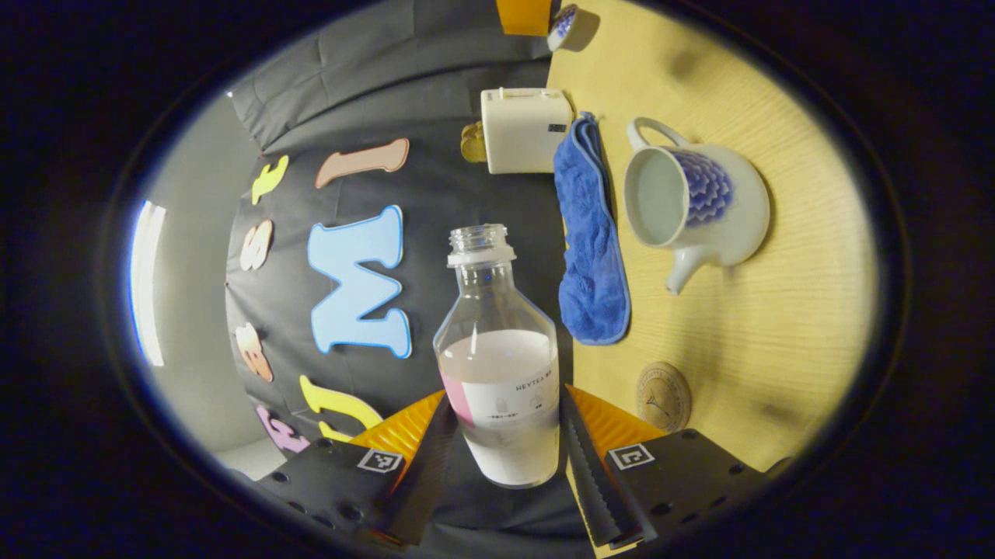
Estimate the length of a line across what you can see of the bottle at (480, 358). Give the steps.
True size ≈ 5.2 cm
Edge pixels: (438, 363), (557, 351)
Apparent size = √((557 − 438)² + (363 − 351)²) = 120 px
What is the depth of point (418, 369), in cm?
56.5
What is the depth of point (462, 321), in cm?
10.4
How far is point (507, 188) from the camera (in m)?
0.577
